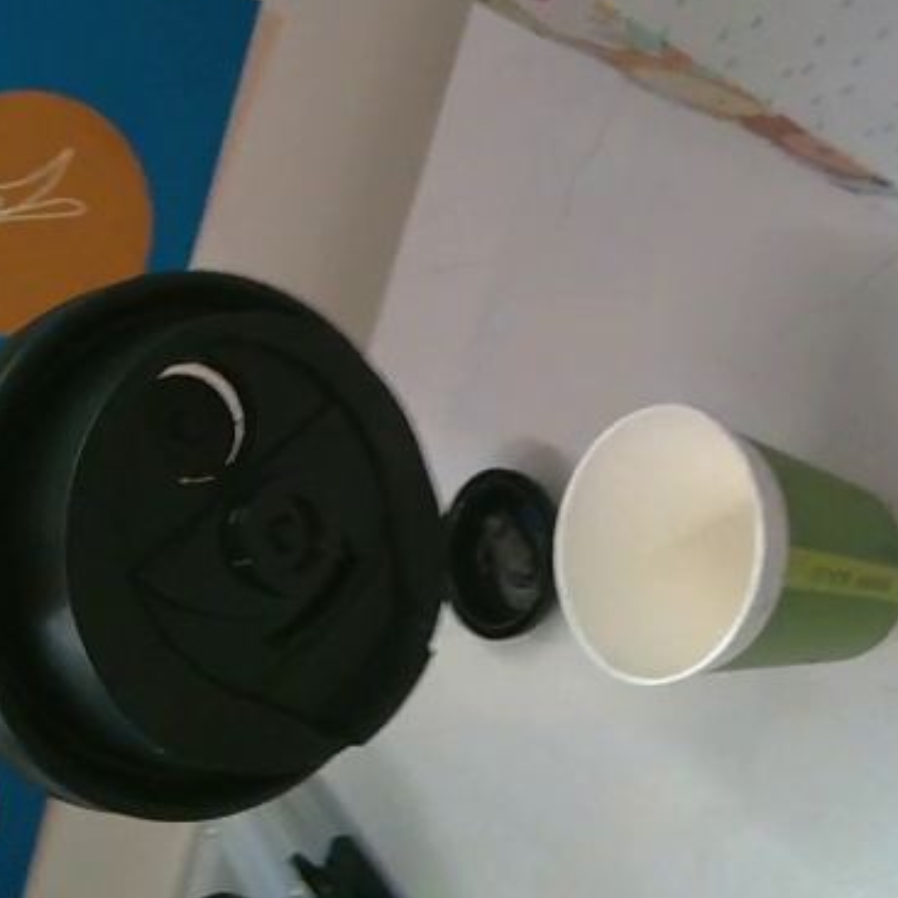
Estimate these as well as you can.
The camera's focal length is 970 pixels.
[request] Determine whether the black lid located at (x=189, y=502) is positioned to the right of the gripper in the frame.
(a) Yes (b) No
[reply] b
[request] Am I, at my fingertips, closer than 0.2 meters to the lidless green cup located at (x=710, y=551)?
(a) No (b) Yes
[reply] a
[request] Along the approach direction, how far is the black lid located at (x=189, y=502) past the fingertips?
(a) 0.036 meters (b) 0.053 meters
[reply] b
